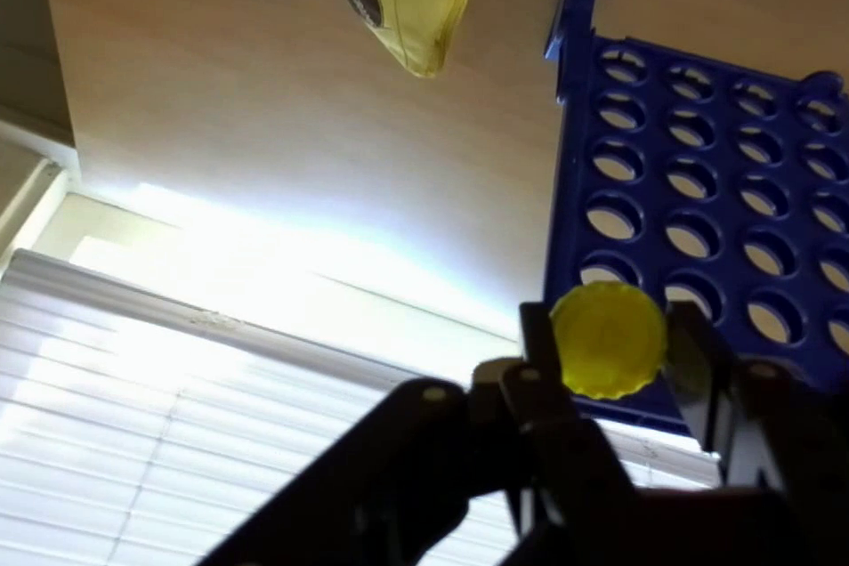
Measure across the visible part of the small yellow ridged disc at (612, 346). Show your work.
Physical span ~ 3.0 cm
Endpoints: (600, 281), (622, 396)
Span in pixels = sqrt((622 - 600)**2 + (396 - 281)**2) = 117 px
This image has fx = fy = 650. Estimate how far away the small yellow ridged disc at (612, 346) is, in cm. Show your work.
Depth = focal length * physical span / span in pixels = 650 * 3.0 / 117 = 16.7 cm
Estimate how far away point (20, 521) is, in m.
0.516
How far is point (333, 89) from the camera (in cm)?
46.5
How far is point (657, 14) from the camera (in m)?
0.376
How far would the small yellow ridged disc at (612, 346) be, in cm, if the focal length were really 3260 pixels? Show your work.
Depth = focal length * physical span / span in pixels = 3260 * 3.0 / 117 = 83.6 cm
